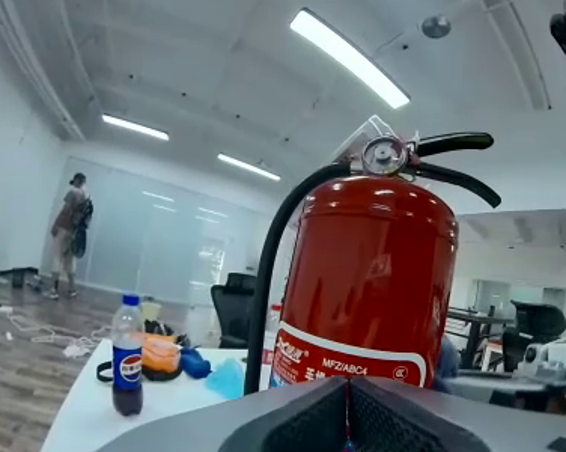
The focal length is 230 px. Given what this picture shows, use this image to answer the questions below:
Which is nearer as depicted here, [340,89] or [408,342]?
[408,342]

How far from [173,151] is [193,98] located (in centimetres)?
140.2

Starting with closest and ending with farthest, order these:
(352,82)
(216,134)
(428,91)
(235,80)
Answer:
(428,91) < (352,82) < (235,80) < (216,134)

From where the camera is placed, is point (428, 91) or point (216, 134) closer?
point (428, 91)

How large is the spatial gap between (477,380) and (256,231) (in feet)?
18.45

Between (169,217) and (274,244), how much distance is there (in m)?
5.20

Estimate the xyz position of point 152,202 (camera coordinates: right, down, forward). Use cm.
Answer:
(-270.6, -53.2, 472.9)

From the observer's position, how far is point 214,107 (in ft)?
13.81

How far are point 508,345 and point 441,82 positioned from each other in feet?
9.48

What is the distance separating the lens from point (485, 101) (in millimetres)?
1990

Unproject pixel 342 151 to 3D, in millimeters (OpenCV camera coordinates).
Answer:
(55, -74, 215)

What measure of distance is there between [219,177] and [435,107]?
4.55 m

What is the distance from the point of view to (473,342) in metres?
1.45

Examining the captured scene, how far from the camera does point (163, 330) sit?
226.6cm

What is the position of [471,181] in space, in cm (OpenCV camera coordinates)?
(15.6, -4.5, 15.2)

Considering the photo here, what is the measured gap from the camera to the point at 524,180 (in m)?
1.53

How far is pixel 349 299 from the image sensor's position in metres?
0.12

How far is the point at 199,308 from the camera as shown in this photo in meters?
4.74

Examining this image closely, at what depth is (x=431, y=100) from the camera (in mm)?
2442

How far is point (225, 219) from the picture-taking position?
5.37 meters

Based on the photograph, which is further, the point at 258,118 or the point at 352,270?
the point at 258,118

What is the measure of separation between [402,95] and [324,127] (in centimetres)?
223.1

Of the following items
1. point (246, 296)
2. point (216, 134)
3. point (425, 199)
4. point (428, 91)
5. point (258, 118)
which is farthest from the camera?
point (216, 134)
